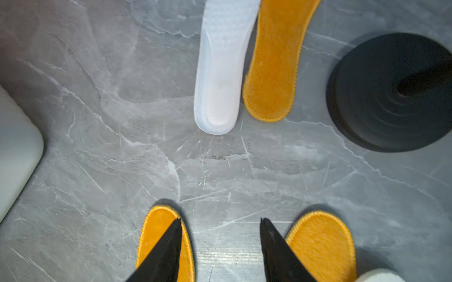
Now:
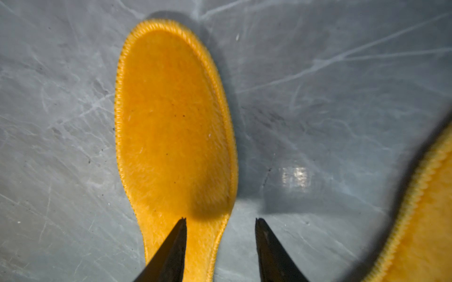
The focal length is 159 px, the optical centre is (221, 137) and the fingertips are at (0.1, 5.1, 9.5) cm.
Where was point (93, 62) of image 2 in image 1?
[133, 214]
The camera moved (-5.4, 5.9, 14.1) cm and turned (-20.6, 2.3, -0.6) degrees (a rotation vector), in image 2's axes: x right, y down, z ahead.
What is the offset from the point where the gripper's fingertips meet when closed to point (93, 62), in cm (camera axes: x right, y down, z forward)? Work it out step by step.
Match in image 1: (133, 214)
Lens distortion: small, but non-square pixels can throw off triangulation
Estimated depth ≈ 9.8 cm
Right of the camera ≈ -7.9 cm
Down from the camera ≈ -4.3 cm
From the fingertips = (right, down, depth) - fingertips = (-7.9, -4.3, 9.8) - (0.1, 5.1, 9.5) = (-8.0, -9.4, 0.3) cm
Between the fingers? no
